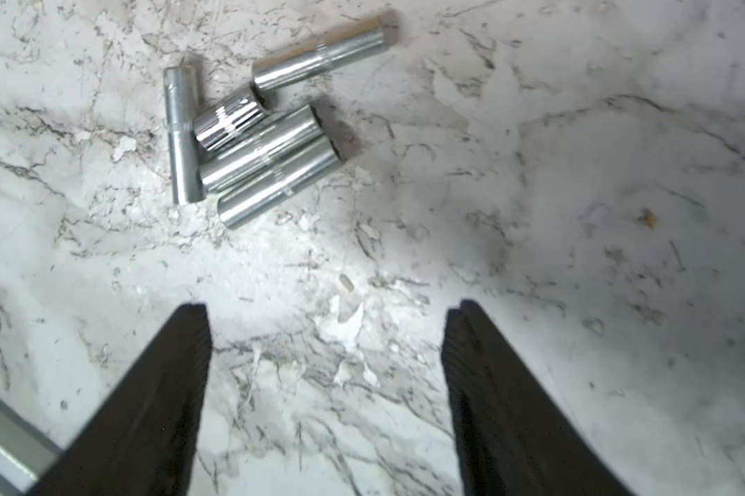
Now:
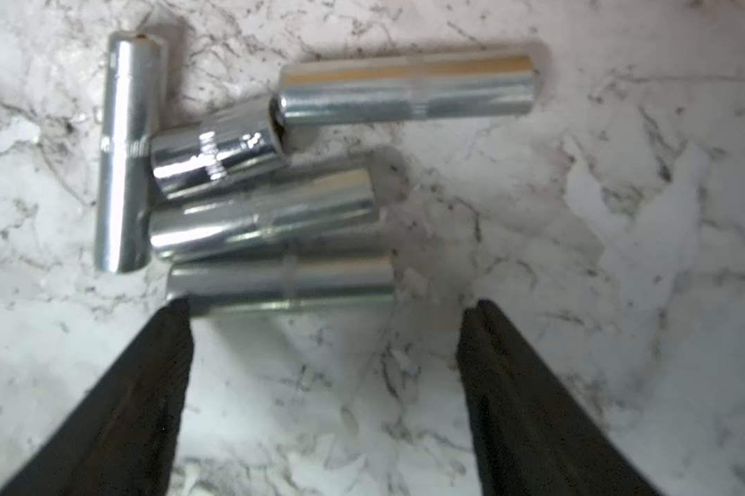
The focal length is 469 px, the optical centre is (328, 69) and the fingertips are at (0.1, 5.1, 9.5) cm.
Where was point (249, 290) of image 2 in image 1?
[265, 198]
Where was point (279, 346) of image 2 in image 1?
[292, 241]
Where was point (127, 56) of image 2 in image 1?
[172, 76]
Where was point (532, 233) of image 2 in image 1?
[423, 124]
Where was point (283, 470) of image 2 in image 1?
[313, 331]
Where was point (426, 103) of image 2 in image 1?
[330, 58]
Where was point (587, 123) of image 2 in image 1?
[434, 48]
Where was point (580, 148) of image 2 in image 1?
[434, 63]
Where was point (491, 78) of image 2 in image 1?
[362, 35]
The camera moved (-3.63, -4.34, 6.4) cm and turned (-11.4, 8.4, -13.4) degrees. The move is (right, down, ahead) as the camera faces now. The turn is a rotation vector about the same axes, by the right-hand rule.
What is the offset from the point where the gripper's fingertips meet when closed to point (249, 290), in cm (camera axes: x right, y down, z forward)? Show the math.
In image 1: (265, 198)
Lens distortion: small
Without the rotation = (265, 198) rotated by (11.4, -8.4, 13.4) degrees = (179, 79)
Disparity in y = 79 - 290 = -211 px
Pixels from centre = 79 - 69 = 10 px
Depth = (focal length · move down - pixels from centre · move ahead) / disparity = (469 · (-4.34) - 10 · 6.4) / (-211) = (-2035.46 - 64) / (-211) = -2099.46 / (-211) = 10.0 cm
Right of the camera ≈ -1.7 cm
Down from the camera ≈ 4.4 cm
From the fingertips = (right, down, depth) - fingertips = (-1.7, 4.4, 10.0) - (0.1, 5.1, 9.5) = (-1.8, -0.7, 0.5) cm
Would closing now pinch that exact spot? maybe
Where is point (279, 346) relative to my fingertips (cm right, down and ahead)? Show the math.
In image 1: (292, 241)
Lens distortion: small
Without the rotation = (292, 241) rotated by (11.4, -8.4, 13.4) degrees = (198, 125)
Disparity in y = 125 - 346 = -221 px
Pixels from centre = 125 - 69 = 56 px
Depth = (focal length · move down - pixels from centre · move ahead) / disparity = (469 · (-4.34) - 56 · 6.4) / (-221) = (-2035.46 - 358.4) / (-221) = -2393.86 / (-221) = 10.8 cm
Right of the camera ≈ -1.1 cm
Down from the camera ≈ 5.9 cm
From the fingertips = (right, down, depth) - fingertips = (-1.1, 5.9, 10.8) - (0.1, 5.1, 9.5) = (-1.2, 0.8, 1.3) cm
Would closing now pinch that exact spot? maybe
